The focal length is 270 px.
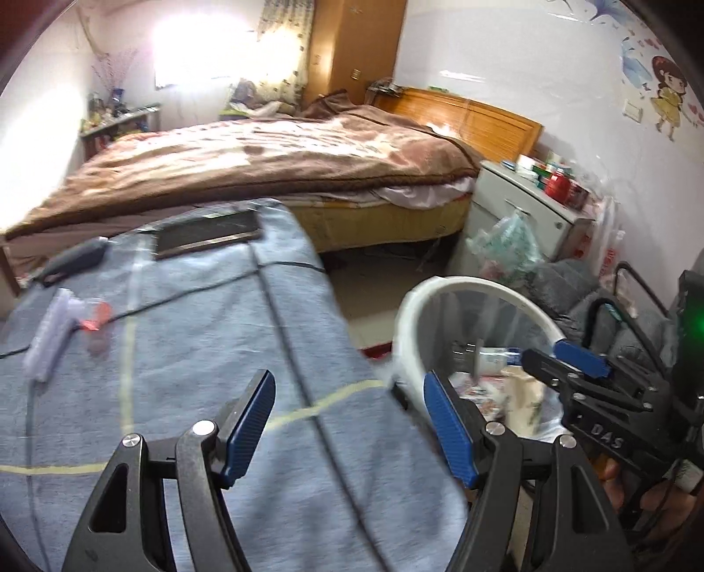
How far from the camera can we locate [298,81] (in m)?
1.892

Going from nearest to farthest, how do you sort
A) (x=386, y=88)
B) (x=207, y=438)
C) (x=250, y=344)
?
(x=207, y=438), (x=250, y=344), (x=386, y=88)

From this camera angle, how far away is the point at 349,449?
6.64 inches

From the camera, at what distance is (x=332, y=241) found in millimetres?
800

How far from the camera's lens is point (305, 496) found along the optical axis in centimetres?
14.2

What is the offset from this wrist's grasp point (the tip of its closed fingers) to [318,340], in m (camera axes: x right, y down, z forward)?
(-0.025, -0.004, 0.096)

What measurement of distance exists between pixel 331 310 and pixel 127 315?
0.726 feet

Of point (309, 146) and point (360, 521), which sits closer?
point (360, 521)

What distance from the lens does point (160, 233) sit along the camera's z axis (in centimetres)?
30.8

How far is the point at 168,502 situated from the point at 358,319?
2.783 ft

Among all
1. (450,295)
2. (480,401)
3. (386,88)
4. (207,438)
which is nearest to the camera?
(207,438)

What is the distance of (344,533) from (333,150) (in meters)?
1.178

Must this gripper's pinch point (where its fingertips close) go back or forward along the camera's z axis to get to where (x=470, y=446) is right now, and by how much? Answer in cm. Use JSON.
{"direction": "back", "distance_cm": 6.3}

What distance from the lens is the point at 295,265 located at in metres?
0.294

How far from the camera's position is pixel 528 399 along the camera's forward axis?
0.252 meters

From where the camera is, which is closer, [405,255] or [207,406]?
[207,406]

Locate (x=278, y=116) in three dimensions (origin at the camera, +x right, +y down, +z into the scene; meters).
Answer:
(-0.604, -1.622, 1.882)

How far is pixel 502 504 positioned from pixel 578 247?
109.4cm

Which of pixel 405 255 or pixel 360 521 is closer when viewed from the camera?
pixel 360 521

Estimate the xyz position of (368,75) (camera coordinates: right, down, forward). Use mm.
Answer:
(150, -1776, 1549)

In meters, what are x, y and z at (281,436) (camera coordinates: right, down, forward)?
(-0.047, 0.093, 0.171)

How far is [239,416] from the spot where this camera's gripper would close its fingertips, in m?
0.062

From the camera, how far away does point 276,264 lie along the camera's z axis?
28.4 centimetres

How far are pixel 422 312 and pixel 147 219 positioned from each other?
25.61 inches

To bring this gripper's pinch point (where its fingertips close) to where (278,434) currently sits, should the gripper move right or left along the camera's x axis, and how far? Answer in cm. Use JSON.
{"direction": "left", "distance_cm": 4.9}

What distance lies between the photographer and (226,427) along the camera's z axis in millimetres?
74

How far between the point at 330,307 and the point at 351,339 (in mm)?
42
